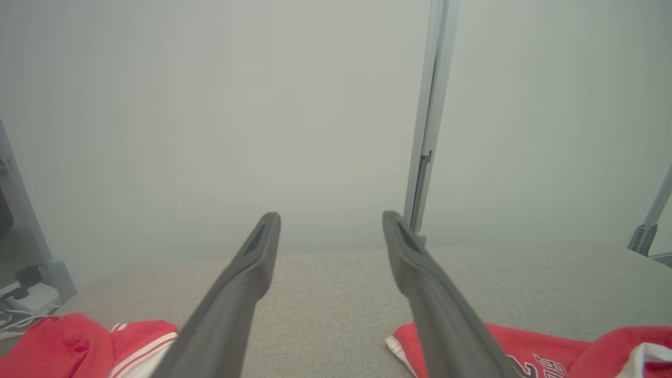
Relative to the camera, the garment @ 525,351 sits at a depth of ten inches.
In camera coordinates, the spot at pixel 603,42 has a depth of twenty-seven inches.
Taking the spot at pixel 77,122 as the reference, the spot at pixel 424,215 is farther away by eleven inches.
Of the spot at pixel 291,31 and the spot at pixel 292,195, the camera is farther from the spot at pixel 292,195.
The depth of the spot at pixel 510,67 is twenty-seven inches.
